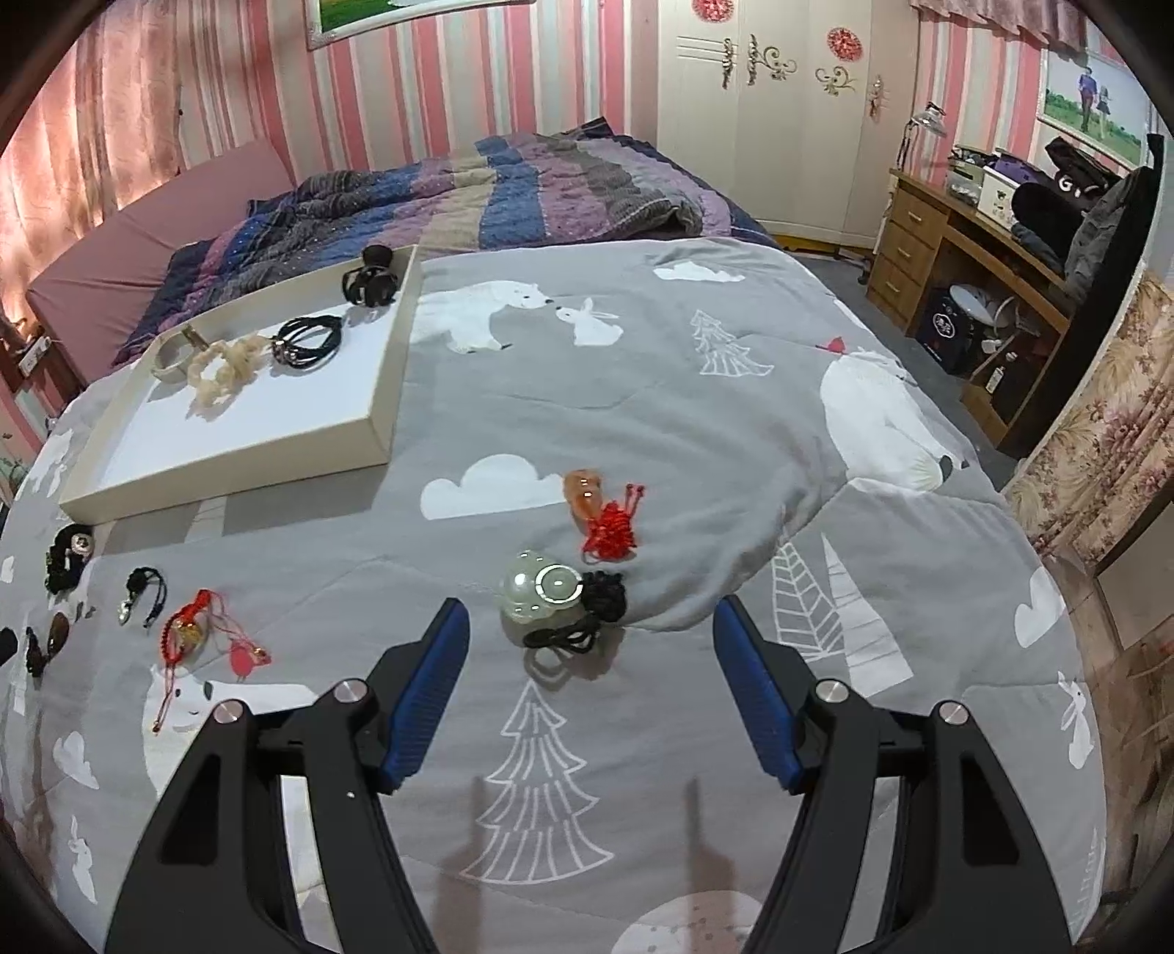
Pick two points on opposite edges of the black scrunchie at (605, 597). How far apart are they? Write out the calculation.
Real span ≈ 3.8 cm
Edge pixels: (553, 647), (621, 578)
Span in pixels = sqrt((621 - 553)^2 + (647 - 578)^2) = 97 px
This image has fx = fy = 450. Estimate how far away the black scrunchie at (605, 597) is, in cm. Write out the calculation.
Depth = focal length * real span / span in pixels = 450 * 3.8 / 97 = 17.6 cm
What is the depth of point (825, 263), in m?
2.17
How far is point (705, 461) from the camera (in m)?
0.22
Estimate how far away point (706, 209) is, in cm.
102.5
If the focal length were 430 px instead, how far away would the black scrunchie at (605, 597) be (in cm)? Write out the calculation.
Depth = focal length * real span / span in pixels = 430 * 3.8 / 97 = 16.8 cm
